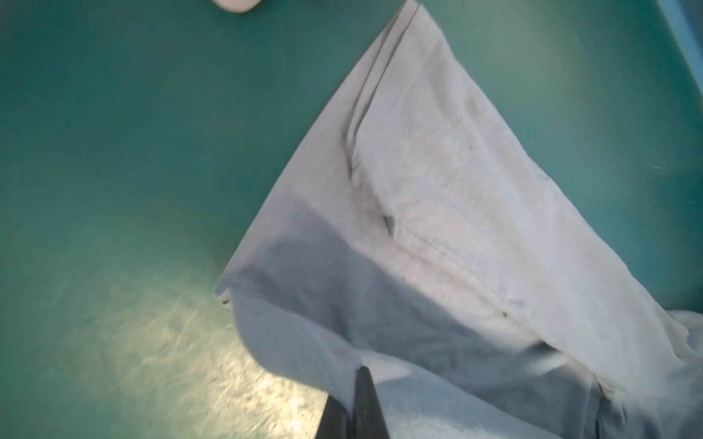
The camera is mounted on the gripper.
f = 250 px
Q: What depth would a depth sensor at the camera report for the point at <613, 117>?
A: 26.9 cm
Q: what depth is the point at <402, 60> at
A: 18.4 cm
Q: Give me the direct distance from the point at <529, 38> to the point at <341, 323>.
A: 29.1 cm
